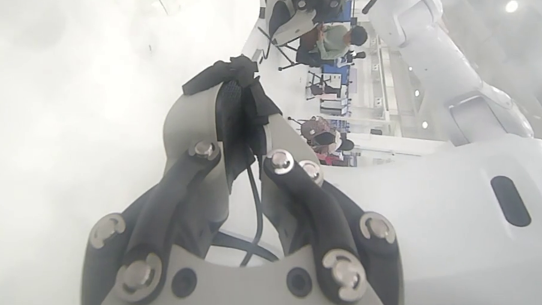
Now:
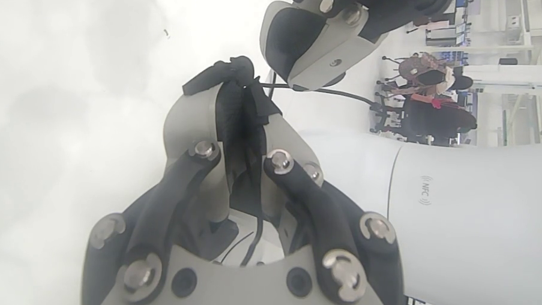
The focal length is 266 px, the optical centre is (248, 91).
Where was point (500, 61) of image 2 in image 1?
[371, 131]
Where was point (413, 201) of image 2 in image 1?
hidden
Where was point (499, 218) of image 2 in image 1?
[382, 210]
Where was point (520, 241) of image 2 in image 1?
[394, 224]
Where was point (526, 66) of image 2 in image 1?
[387, 136]
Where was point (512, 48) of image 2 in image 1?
[378, 122]
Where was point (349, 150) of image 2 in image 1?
hidden
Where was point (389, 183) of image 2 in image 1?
hidden
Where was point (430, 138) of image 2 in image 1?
hidden
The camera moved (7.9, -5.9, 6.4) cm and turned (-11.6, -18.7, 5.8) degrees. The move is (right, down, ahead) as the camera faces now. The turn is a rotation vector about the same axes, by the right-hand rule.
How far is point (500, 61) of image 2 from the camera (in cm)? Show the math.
Same point in image 1: (371, 131)
Lens distortion: small
Without the rotation = (371, 131) rotated by (11.6, 18.7, -5.8) degrees = (501, 59)
Disparity in y = 59 - 61 = -2 px, too small to triangulate
Estimated depth ≈ 454.8 cm
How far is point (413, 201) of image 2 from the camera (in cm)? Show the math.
Same point in image 1: hidden, so can't triangulate
Estimated depth ≈ 34.3 cm
